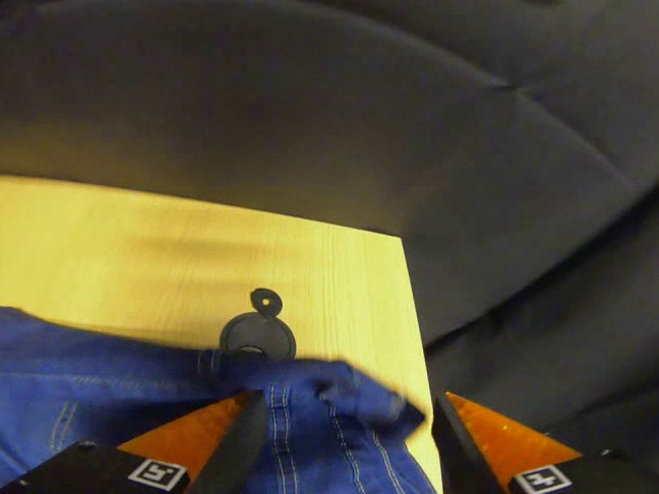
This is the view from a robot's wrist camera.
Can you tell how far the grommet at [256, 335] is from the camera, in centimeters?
30.8 cm or so.
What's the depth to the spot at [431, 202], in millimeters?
Estimated at 319 mm.
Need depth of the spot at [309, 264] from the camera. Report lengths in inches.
It's roughly 15.3 in from the lens.
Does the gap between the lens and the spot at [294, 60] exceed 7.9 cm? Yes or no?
yes
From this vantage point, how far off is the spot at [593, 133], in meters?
Somewhere near 0.205 m.
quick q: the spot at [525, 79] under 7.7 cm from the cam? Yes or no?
no
